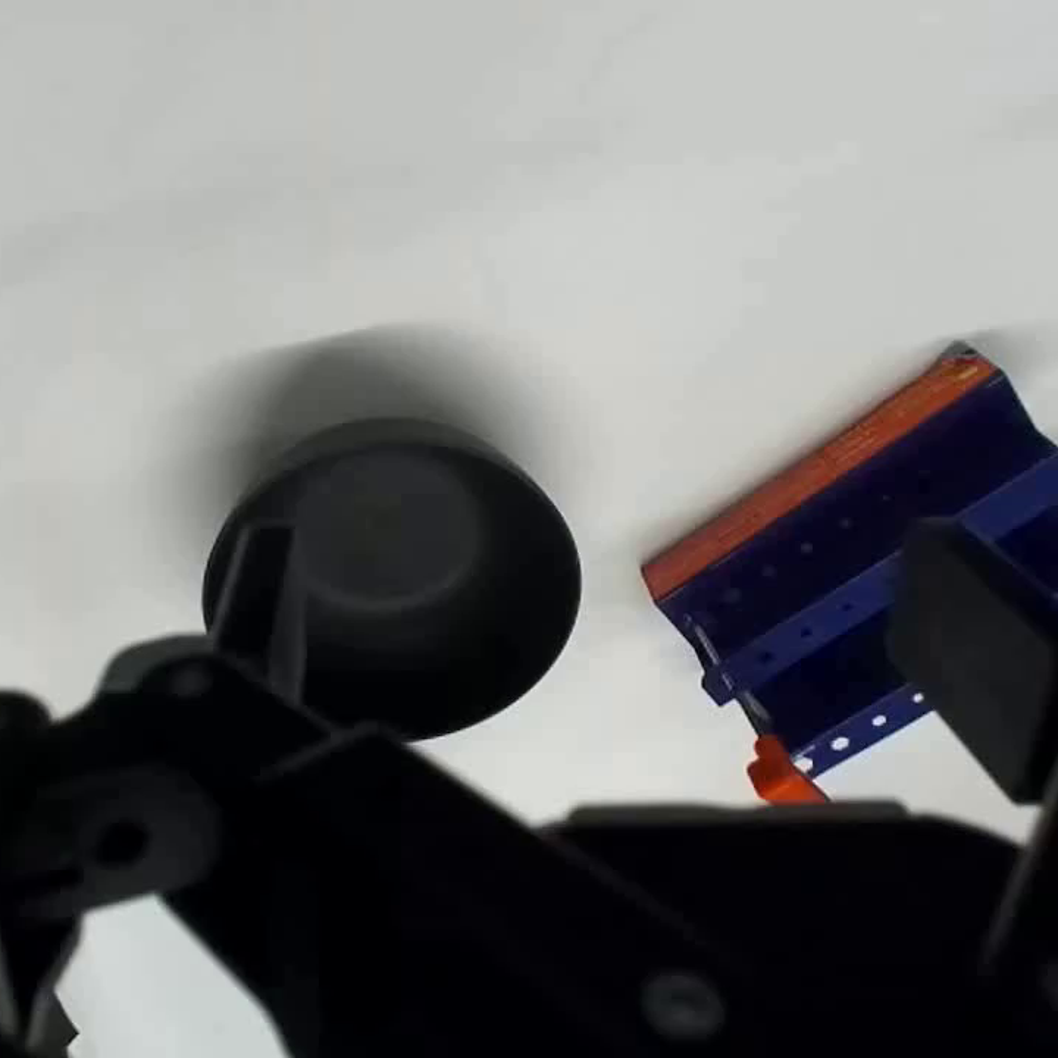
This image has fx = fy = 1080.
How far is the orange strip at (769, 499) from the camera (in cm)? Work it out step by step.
True size ≈ 18.7 cm
Edge pixels: (646, 582), (980, 357)
Apparent size = √((980 - 646)² + (582 - 357)²) = 403 px
Depth = focal length × true size / apparent size = 1080 × 18.7 / 403 = 50.1 cm
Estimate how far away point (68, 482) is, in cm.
52.5
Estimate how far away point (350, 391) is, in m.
0.508
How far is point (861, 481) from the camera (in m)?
0.520
